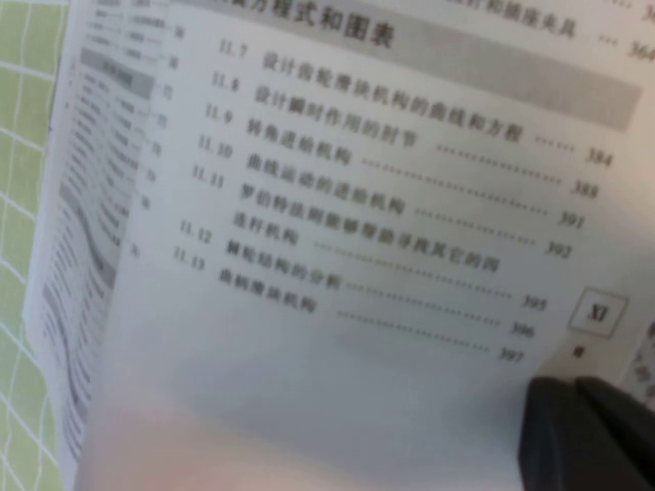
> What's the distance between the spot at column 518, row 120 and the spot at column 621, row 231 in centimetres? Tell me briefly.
Around 2.8cm, point to point.
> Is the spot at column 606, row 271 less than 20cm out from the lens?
yes
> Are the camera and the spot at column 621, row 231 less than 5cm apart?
no
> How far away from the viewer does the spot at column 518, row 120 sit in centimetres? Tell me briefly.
11.3cm.
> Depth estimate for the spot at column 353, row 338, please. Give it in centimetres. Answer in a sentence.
The camera is 12.7cm from the spot at column 353, row 338.
